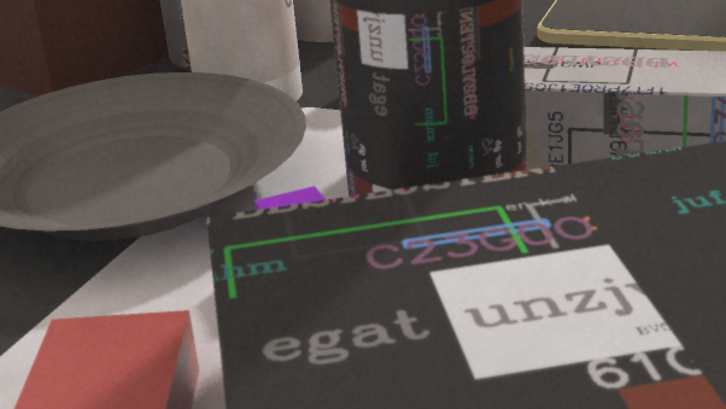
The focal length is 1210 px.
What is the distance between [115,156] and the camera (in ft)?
1.651

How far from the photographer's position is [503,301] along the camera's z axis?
284 mm

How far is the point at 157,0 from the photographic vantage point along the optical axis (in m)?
0.606

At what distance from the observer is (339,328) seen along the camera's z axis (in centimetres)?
27.9

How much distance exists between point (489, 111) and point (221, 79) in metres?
0.195

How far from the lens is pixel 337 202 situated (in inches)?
13.22

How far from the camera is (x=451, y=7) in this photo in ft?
1.127

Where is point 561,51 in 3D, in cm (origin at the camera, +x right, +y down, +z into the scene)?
(7.7, -5.9, 46.9)

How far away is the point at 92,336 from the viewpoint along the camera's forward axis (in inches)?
13.76

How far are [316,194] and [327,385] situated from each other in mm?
162

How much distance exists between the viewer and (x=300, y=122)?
477 mm

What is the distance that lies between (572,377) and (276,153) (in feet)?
0.741

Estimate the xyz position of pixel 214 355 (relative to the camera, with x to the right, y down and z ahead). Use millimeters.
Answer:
(-46, 46, 374)

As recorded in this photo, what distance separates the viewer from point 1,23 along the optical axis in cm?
58.2

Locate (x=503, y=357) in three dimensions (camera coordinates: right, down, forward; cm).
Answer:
(3.0, 3.3, 26.4)
